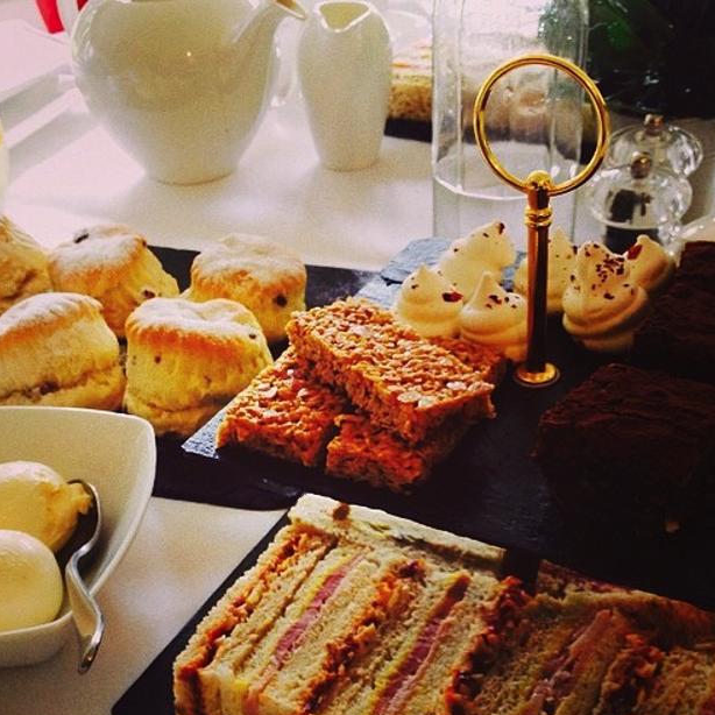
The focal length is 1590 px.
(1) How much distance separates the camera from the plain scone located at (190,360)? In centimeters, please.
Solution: 72.3 centimeters
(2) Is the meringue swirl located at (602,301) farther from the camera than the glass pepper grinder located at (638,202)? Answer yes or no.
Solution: no
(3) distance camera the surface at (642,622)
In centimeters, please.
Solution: 60.2 centimeters
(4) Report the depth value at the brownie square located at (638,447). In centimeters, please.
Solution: 53.2 centimeters
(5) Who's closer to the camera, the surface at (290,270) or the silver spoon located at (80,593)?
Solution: the silver spoon located at (80,593)
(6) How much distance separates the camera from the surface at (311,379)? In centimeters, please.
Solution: 63.4 centimeters
